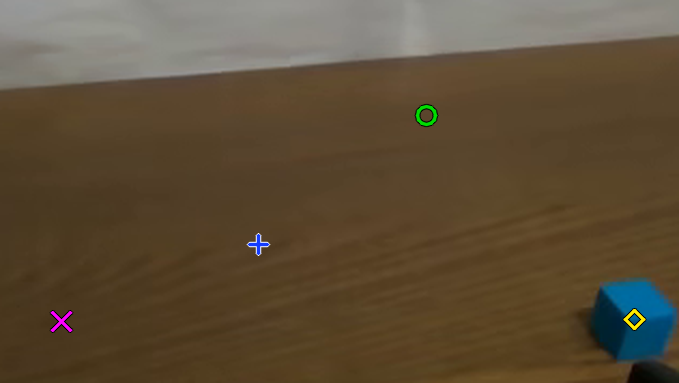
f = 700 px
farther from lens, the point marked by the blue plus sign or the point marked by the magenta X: The point marked by the blue plus sign
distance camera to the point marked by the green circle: 58.1cm
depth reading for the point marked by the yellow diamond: 34.5cm
